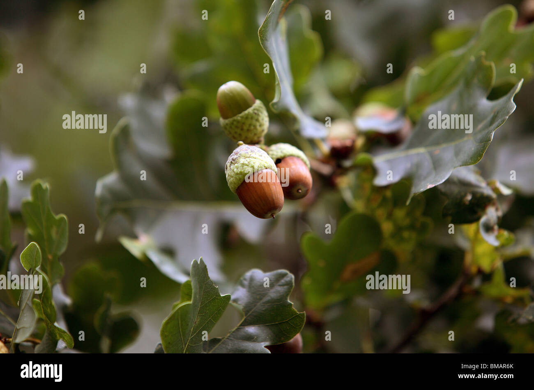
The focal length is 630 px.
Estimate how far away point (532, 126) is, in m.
0.31
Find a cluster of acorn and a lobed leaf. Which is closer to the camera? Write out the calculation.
Cluster of acorn: pixel (258, 155), depth ~ 19.4 cm
Lobed leaf: pixel (448, 143), depth ~ 21.7 cm
Comparison: 19.4 < 21.7
Answer: cluster of acorn
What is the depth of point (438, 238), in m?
0.28
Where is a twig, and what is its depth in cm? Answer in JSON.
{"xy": [431, 311], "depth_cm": 25.4}
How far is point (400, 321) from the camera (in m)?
0.29
